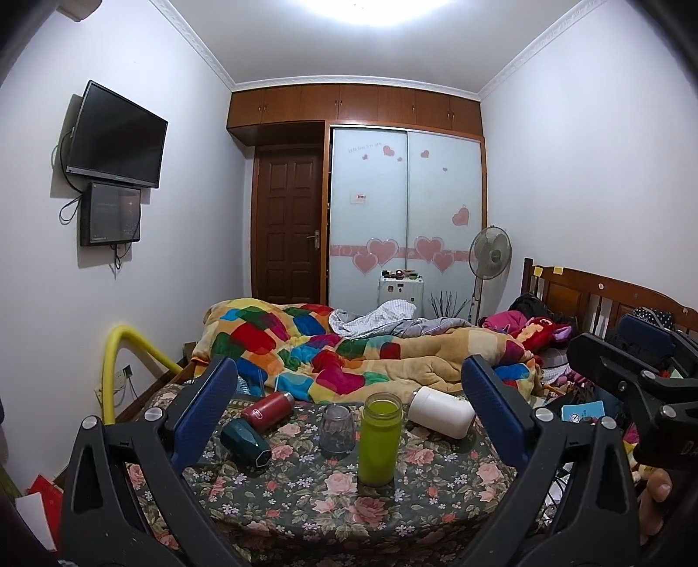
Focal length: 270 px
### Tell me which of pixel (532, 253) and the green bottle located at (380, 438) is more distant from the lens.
pixel (532, 253)

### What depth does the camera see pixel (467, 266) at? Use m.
2.405

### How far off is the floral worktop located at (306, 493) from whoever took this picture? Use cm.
34.0

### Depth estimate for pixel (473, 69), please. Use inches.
62.9

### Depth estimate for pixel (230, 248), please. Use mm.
2637

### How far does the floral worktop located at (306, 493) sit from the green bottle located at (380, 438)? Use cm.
17.6

